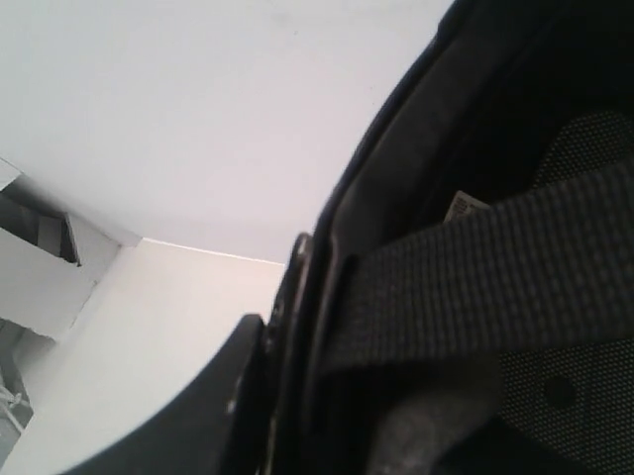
the point at (223, 261) depth = 1296 millimeters
camera range to the point at (279, 214) = 907 millimeters
camera depth of the point at (221, 295) = 1239 millimeters
the point at (261, 389) depth from viewpoint = 89 millimeters
closer: the point at (204, 319) or the point at (274, 196) = the point at (274, 196)
the point at (155, 152) observed depth = 884 millimeters
